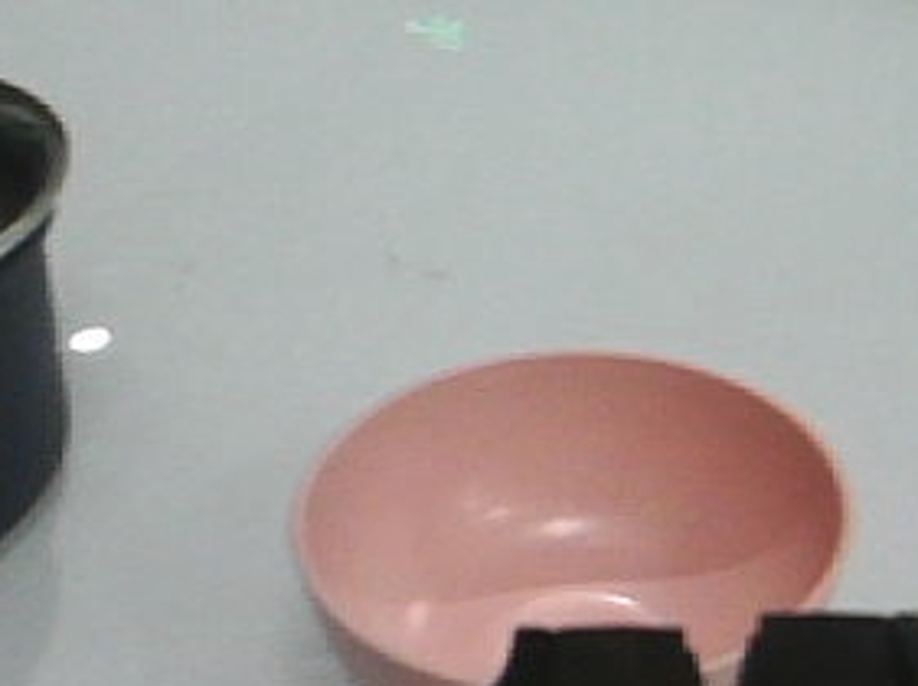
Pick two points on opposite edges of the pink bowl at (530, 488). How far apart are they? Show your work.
Actual span ~ 13.0 cm
Edge pixels: (309, 575), (844, 509)
Apparent span = sqrt((844 - 309)**2 + (575 - 509)**2) = 539 px
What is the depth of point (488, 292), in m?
0.591
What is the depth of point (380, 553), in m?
0.410
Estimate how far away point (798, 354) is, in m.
0.561
